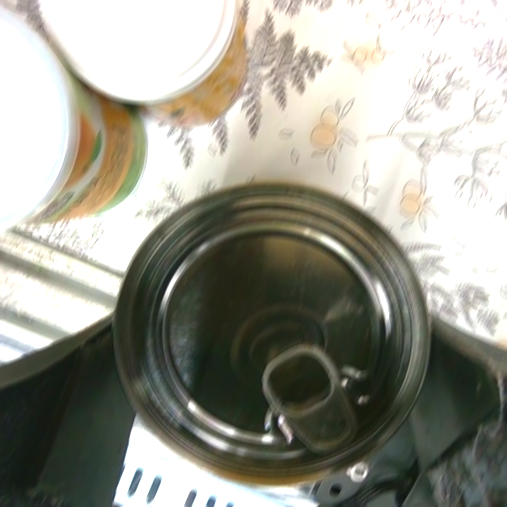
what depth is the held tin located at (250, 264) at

11.0 cm

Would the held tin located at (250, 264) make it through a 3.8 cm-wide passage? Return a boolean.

false

